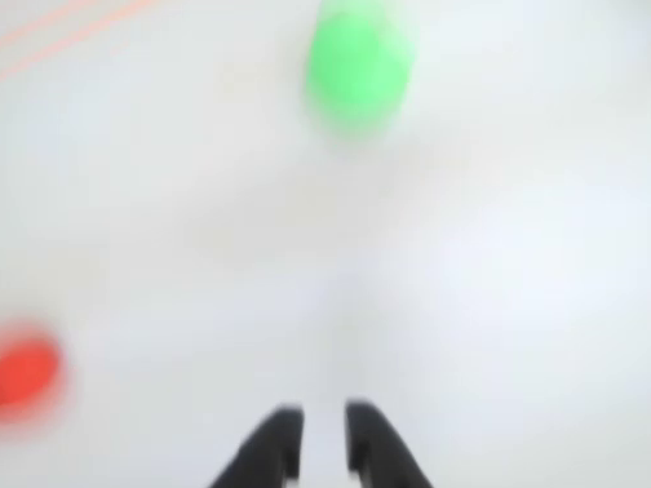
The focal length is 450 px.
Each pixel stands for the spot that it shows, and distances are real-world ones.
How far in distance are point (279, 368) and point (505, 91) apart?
7.66 inches

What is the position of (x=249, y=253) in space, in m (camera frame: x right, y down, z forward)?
(-0.043, 0.005, 0.250)

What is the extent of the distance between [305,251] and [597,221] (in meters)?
0.14

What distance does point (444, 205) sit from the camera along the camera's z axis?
25.0cm

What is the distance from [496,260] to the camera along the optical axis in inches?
9.39

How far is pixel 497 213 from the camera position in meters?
0.24

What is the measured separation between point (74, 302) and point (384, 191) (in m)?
0.19

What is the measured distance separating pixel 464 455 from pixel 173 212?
0.20 meters

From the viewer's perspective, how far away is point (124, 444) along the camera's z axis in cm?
22.0

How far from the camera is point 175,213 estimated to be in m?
0.26

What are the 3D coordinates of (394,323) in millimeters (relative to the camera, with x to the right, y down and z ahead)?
(35, 41, 233)

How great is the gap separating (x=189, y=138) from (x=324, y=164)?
0.09 meters

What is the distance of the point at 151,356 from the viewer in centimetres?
23.4

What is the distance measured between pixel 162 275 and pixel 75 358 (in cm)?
6.9

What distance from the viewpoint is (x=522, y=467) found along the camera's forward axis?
0.21m

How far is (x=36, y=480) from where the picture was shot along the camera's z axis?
0.21m

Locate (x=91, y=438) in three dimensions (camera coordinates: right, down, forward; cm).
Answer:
(-12.6, 10.5, 22.1)

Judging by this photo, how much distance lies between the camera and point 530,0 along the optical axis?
28.9cm

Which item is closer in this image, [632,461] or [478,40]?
[632,461]
